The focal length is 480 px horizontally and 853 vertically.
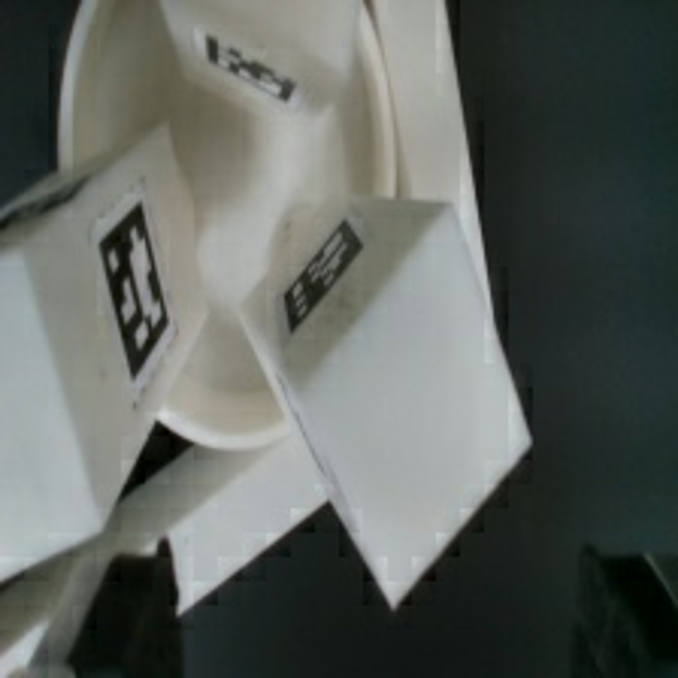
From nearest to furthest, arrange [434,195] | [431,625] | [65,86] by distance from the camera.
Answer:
1. [65,86]
2. [434,195]
3. [431,625]

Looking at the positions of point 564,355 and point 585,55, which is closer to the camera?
point 585,55

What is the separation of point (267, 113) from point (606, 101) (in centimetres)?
13.7

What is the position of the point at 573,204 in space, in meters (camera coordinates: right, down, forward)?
(0.097, -0.031, 0.202)

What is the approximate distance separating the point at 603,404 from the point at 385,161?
5.60 inches

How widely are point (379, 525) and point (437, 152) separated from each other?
0.277 feet

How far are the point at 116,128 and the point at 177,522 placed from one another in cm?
7.7

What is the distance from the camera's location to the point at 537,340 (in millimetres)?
213

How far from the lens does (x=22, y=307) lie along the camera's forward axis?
0.083 meters

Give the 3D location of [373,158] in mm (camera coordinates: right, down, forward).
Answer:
(10, -33, 160)

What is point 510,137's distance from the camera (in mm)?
191

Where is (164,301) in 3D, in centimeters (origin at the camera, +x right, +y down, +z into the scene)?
(-4.7, -0.5, 12.6)

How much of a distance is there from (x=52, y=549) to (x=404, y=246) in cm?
7.6

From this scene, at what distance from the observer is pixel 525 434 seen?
9.7 cm

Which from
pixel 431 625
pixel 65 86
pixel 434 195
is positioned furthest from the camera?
pixel 431 625

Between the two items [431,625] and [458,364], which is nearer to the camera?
[458,364]

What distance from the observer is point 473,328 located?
0.090 m

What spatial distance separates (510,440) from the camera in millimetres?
96

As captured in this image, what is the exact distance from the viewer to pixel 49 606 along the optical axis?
6.82 inches

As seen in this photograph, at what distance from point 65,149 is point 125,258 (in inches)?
1.53

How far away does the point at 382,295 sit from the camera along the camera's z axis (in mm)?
87

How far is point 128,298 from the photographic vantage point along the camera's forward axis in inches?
4.38

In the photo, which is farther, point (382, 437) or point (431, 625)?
point (431, 625)
